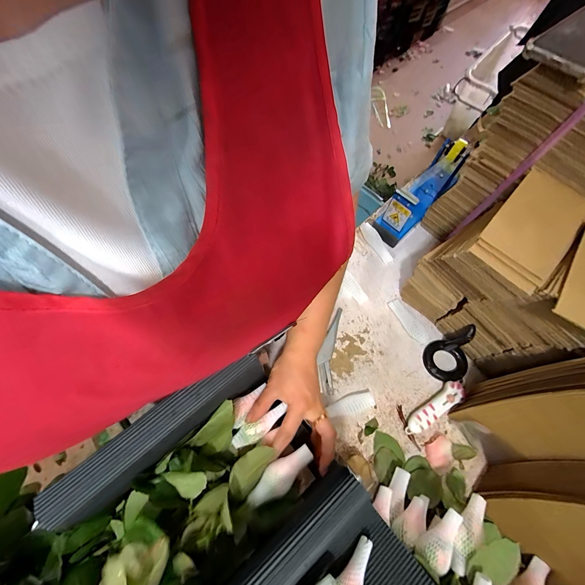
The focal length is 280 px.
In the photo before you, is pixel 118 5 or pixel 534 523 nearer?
pixel 118 5

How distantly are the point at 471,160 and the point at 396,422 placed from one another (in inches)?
16.43

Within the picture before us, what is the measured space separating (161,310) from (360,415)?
40.2cm

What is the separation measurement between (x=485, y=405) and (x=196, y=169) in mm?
469

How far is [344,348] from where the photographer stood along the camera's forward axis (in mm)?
481

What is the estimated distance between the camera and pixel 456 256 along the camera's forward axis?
0.340m

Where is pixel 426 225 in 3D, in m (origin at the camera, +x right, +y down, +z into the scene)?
(0.275, -0.138, 0.572)

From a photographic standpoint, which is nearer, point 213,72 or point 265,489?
point 213,72

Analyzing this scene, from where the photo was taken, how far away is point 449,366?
1.562ft

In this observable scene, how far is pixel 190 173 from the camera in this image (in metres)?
0.132

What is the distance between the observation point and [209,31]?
115 mm

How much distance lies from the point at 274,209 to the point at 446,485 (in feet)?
1.560

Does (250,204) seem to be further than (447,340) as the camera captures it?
No

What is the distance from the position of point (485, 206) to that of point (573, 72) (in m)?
0.193

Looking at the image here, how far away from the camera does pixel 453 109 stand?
6.587 ft

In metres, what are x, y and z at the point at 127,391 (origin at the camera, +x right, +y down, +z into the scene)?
(-0.092, 0.056, 0.156)

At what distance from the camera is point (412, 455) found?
1.392 ft

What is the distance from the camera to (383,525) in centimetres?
30.4

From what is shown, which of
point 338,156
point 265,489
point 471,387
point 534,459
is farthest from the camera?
point 471,387

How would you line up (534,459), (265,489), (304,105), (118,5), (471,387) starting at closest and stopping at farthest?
1. (118,5)
2. (304,105)
3. (265,489)
4. (534,459)
5. (471,387)

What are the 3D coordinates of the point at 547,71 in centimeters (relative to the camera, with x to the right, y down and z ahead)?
(27.3, -23.6, 29.8)

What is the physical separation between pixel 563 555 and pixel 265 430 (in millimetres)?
381

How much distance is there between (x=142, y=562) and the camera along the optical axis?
0.272 metres
